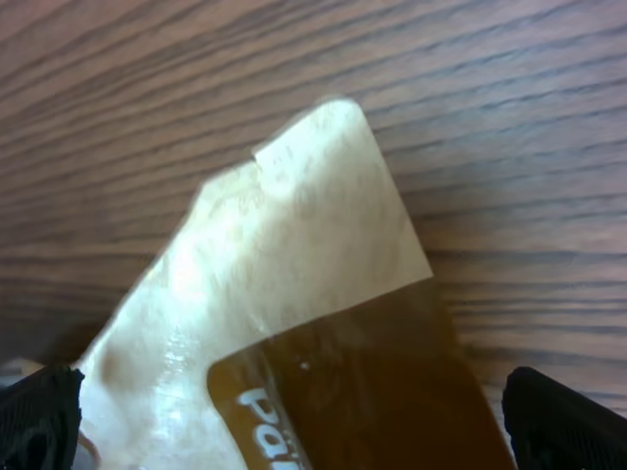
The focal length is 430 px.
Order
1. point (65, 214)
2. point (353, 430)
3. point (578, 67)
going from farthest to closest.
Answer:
1. point (65, 214)
2. point (353, 430)
3. point (578, 67)

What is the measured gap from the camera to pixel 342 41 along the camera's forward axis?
0.139 m

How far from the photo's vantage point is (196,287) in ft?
0.515

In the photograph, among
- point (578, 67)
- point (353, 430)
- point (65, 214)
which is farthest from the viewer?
point (65, 214)

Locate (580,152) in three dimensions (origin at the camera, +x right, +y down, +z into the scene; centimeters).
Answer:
(7.7, -2.4, 12.3)

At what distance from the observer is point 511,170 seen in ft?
0.421

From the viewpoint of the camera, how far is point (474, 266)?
0.133 m

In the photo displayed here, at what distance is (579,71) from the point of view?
122mm

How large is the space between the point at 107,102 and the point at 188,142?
0.041 m

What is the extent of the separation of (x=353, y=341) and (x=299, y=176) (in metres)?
0.059

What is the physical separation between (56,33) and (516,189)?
0.187 meters

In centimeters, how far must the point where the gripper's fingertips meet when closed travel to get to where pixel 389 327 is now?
5.5

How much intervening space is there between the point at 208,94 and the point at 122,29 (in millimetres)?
47

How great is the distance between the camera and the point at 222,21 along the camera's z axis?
5.92 inches

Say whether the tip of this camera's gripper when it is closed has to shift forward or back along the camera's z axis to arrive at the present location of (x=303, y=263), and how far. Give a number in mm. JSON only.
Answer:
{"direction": "forward", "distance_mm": 52}

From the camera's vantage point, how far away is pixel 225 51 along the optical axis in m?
0.151

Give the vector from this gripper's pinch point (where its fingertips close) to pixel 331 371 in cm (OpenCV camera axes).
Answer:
(0.9, 1.3, 5.3)

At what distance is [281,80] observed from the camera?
14.6 cm

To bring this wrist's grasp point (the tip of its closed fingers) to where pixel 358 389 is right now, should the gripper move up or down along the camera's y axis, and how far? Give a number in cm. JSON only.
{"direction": "down", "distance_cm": 1.9}

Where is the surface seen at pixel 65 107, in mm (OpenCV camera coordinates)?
(-103, -53, 172)

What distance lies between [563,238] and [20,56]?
0.221 metres

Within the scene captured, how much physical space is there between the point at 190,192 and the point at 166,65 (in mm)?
49

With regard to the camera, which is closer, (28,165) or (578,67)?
(578,67)

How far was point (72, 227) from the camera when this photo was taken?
17.6 cm

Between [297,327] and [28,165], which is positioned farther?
[28,165]

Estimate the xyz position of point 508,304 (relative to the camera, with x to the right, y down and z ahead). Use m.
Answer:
(0.060, 0.021, 0.131)

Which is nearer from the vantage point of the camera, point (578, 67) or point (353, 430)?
point (578, 67)
